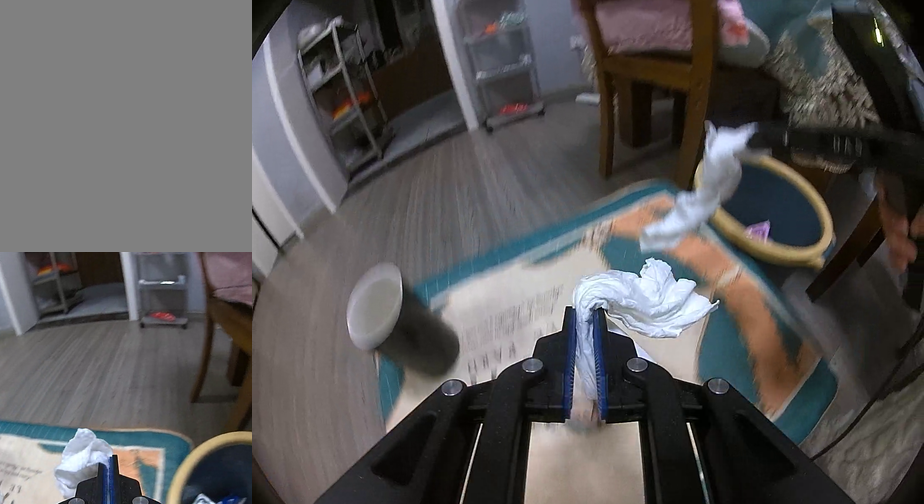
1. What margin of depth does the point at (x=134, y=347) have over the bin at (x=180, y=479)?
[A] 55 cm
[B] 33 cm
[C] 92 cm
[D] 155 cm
C
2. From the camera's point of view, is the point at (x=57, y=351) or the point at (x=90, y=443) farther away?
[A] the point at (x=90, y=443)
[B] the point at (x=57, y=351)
B
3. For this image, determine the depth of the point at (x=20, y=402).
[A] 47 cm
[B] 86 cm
B
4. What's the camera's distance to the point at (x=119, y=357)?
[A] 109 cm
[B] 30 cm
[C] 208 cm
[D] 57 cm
A
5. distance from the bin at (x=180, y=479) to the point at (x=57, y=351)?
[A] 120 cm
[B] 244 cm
A
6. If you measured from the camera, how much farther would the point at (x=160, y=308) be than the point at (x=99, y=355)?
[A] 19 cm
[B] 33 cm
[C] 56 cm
B
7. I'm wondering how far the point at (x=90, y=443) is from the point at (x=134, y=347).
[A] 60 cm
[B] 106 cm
B
